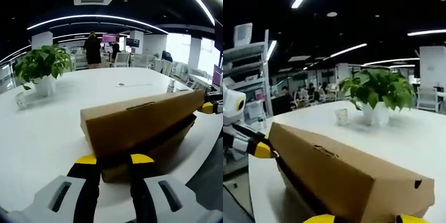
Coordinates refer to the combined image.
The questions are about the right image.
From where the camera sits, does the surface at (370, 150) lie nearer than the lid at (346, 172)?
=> no
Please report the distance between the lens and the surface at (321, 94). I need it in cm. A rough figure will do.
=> 608 cm
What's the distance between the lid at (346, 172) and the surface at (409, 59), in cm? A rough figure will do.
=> 621 cm
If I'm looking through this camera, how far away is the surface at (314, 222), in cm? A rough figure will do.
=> 8 cm
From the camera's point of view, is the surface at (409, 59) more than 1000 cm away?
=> no
